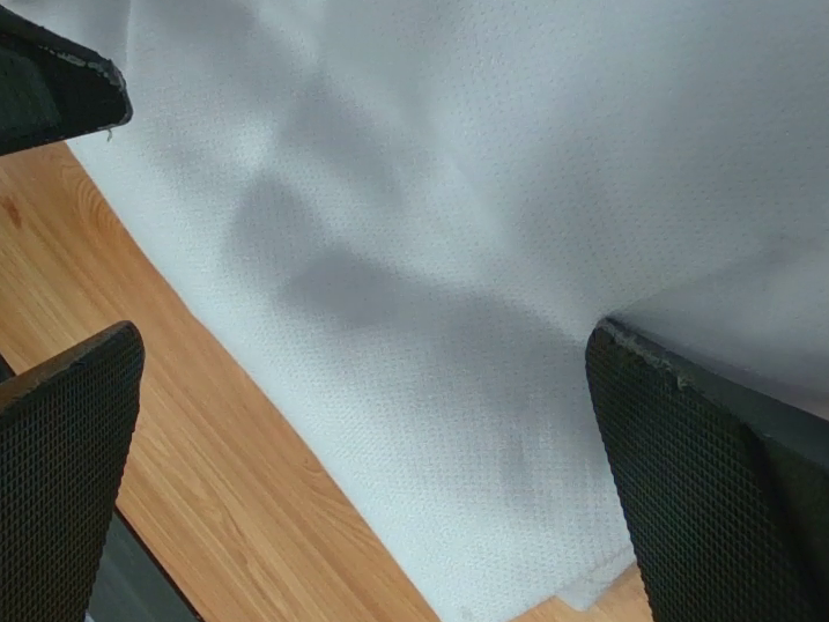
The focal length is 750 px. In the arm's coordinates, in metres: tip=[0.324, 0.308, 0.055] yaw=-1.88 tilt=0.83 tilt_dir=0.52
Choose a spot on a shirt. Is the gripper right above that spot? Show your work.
Shirt: pixel (614, 73)
Where the gripper would land: (431, 294)
Gap right in the picture ≈ 0.037 m
Gap up in the picture ≈ 0.051 m
Picture right, in the arm's axes = (cos(yaw), sin(yaw)) = (cos(-1.88), sin(-1.88)) = (-0.304, -0.953)
Picture up, in the arm's axes = (-sin(yaw), cos(yaw)) = (0.953, -0.304)
Move = gap right · picture right + gap up · picture up = 0.037 · (-0.304, -0.953) + 0.051 · (0.953, -0.304) = (0.037, -0.051) m
New position = tip + move = (0.324, 0.308) + (0.037, -0.051) = (0.361, 0.257) m
Distance to move = √(0.037² + (-0.051)²) = 0.063 m
Lined up (within 0.02 m)? 0.063 ≥ 0.02, so no
